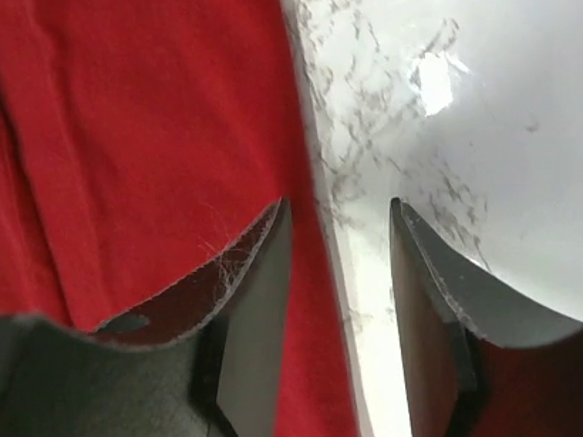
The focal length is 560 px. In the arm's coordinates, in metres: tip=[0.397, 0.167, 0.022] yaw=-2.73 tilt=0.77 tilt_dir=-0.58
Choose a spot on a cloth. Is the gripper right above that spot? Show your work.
Cloth: pixel (98, 123)
Where the gripper would land: (358, 204)
Offset right in the picture ~ -0.097 m
Offset up in the picture ~ 0.015 m
Picture right, in the arm's axes = (cos(yaw), sin(yaw)) = (cos(-2.73), sin(-2.73)) = (-0.916, -0.400)
Picture up, in the arm's axes = (-sin(yaw), cos(yaw)) = (0.400, -0.916)
Move = offset right * picture right + offset up * picture up = -0.097 * (-0.916, -0.400) + 0.015 * (0.400, -0.916) = (0.095, 0.025) m
Goal = tip + move = (0.397, 0.167) + (0.095, 0.025) = (0.492, 0.192) m
Distance to move = sqrt(0.095**2 + 0.025**2) = 0.098 m
Lined up (within 0.02 m)? 0.098 >= 0.02, so no
